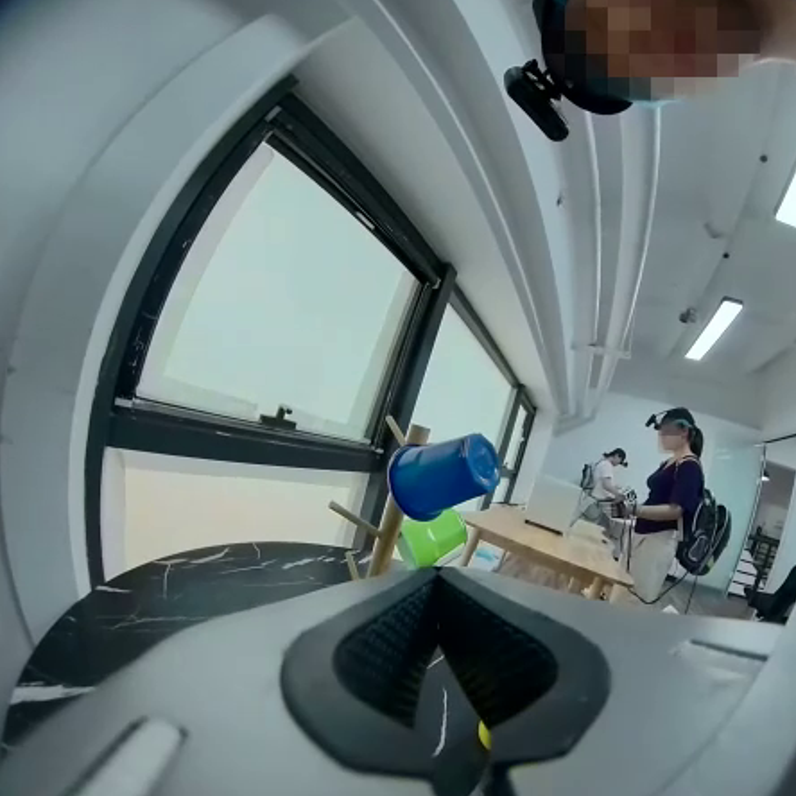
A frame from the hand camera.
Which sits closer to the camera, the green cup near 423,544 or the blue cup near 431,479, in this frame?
the blue cup
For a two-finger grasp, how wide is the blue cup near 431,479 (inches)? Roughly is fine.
2 inches
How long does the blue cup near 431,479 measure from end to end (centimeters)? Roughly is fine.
9 centimeters
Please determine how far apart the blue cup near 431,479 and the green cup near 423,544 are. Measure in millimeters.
117 millimeters
